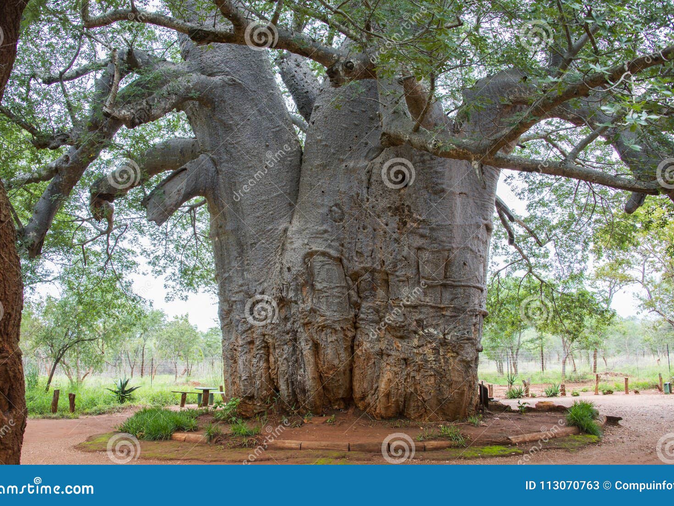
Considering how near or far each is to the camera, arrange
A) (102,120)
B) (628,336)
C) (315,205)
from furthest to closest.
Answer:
1. (628,336)
2. (315,205)
3. (102,120)

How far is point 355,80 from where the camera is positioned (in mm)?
5101

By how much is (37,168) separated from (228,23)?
3423 millimetres

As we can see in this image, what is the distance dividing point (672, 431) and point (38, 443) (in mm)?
7884

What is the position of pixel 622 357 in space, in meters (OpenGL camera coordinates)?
(21.00, -7.66, -37.85)

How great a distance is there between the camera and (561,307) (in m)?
9.38

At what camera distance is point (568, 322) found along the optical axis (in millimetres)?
10212

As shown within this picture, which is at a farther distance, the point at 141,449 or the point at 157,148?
the point at 157,148

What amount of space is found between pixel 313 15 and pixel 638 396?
1166cm

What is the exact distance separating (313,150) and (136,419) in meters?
4.09

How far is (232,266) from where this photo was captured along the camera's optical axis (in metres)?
6.81

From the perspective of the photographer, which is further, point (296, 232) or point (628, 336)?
point (628, 336)

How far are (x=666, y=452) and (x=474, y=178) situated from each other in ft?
12.2

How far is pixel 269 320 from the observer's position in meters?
6.44

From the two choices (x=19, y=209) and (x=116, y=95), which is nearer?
(x=116, y=95)

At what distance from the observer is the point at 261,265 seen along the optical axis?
21.8ft

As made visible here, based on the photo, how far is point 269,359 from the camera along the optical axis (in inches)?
253

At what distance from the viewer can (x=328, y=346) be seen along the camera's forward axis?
242 inches

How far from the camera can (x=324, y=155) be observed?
267 inches

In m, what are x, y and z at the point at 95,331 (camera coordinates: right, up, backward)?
(-5.84, -1.88, -12.23)

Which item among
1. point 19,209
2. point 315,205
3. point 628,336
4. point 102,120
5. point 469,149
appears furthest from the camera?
point 628,336

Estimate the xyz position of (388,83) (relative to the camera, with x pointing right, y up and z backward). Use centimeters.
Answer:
(62, 204, -618)

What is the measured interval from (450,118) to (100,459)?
5.58 metres
